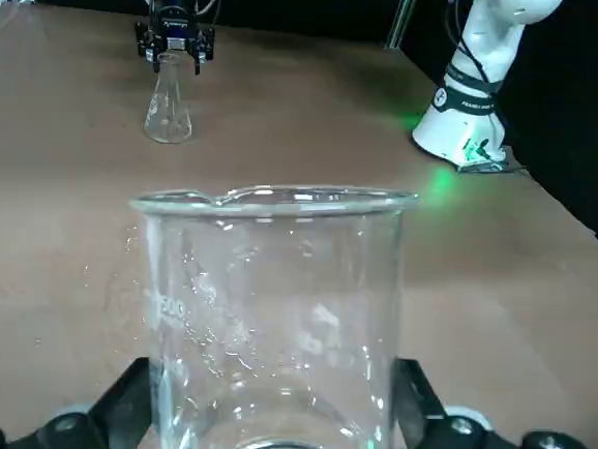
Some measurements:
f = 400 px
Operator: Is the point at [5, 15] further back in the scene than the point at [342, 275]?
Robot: yes
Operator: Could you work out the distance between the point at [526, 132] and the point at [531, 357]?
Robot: around 60.4cm
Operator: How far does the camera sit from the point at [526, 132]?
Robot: around 93.7cm
